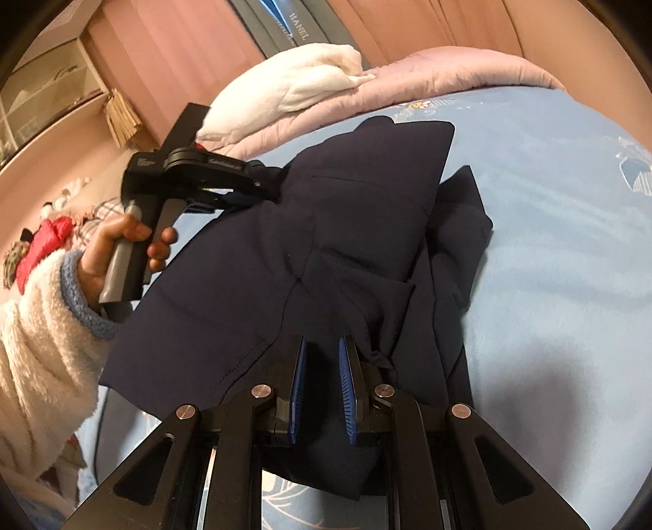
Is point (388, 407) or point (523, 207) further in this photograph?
point (523, 207)

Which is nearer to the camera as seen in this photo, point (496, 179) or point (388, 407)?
point (388, 407)

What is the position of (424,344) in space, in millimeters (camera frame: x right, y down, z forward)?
(44, 29, 103)

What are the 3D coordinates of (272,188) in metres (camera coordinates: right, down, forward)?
(-0.042, -0.073, 0.188)

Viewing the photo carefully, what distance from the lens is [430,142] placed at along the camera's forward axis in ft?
0.400

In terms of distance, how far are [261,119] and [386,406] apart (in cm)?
69.2

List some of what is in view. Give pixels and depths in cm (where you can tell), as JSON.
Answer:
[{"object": "navy garment", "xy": [359, 228], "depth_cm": 13.0}, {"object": "grey strip", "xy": [299, 24]}]

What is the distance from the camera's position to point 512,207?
0.488 feet

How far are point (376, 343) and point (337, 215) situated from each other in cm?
7.1

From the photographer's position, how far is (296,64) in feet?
1.455

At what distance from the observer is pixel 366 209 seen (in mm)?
130

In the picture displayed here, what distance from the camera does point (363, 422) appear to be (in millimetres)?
67

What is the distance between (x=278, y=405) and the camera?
72mm

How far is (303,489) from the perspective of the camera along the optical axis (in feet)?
0.310

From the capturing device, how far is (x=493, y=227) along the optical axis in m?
0.148

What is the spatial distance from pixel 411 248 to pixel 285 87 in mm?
587

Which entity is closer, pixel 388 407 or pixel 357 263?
pixel 388 407
